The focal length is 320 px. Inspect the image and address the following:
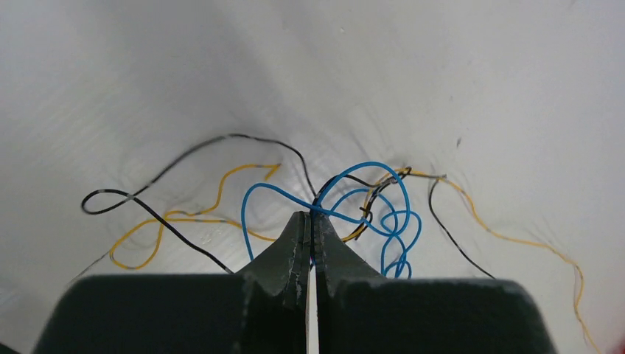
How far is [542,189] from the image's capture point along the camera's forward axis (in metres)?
0.245

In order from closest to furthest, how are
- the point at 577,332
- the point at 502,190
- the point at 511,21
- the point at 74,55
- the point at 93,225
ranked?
the point at 74,55, the point at 93,225, the point at 511,21, the point at 502,190, the point at 577,332

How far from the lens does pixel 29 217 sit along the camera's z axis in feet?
0.518

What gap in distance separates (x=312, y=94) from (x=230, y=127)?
0.049 meters

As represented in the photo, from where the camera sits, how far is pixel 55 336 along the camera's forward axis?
0.096ft

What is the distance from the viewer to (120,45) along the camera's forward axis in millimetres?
149

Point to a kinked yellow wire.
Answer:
[250,168]

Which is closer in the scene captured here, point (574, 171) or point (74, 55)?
point (74, 55)

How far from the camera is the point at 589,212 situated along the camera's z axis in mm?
267

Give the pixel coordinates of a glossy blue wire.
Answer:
(368, 164)

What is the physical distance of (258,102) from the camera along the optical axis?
172 millimetres

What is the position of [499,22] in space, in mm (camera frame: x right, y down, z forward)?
(120, -101, 198)

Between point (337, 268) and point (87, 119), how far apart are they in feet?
0.479

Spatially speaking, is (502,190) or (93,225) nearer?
(93,225)

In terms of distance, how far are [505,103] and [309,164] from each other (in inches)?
5.71

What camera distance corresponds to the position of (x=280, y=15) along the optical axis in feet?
0.537

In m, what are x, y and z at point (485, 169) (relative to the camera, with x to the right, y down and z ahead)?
(0.124, -0.009, 0.225)

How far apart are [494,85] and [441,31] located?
5.4 centimetres

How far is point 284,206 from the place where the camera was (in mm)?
192
